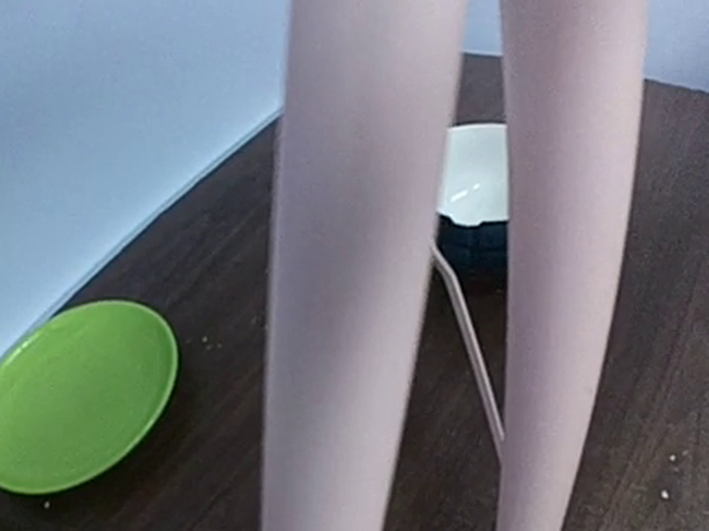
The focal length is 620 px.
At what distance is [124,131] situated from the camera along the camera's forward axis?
50.2 centimetres

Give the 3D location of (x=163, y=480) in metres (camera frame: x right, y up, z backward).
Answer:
(-0.103, -0.115, -0.310)

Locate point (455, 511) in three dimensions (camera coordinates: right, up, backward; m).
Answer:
(0.048, -0.114, -0.272)

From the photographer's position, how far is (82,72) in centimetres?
45.5

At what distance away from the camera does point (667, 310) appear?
343 millimetres

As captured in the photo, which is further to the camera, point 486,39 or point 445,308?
point 486,39

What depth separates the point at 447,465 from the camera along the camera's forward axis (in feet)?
0.957

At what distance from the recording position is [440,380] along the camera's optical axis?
1.092 feet

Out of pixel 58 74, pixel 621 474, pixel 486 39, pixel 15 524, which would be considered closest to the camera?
pixel 621 474

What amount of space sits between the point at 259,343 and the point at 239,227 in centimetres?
13.1

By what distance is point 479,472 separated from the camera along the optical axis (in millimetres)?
286

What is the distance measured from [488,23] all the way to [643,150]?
0.283 metres

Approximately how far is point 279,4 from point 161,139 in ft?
0.695

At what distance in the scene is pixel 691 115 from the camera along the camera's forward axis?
514mm

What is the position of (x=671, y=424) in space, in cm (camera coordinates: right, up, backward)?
(16.4, -7.8, -28.5)

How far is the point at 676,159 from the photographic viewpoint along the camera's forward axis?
18.26 inches

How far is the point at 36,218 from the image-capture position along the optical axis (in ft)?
1.457

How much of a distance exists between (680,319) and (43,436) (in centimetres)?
39.3

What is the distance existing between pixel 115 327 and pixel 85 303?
0.222 ft

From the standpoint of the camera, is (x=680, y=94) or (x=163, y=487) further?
(x=680, y=94)

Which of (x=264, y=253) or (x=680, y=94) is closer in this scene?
(x=264, y=253)

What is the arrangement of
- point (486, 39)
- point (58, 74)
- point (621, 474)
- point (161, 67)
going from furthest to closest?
point (486, 39) > point (161, 67) > point (58, 74) > point (621, 474)

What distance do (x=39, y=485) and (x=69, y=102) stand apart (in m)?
0.300
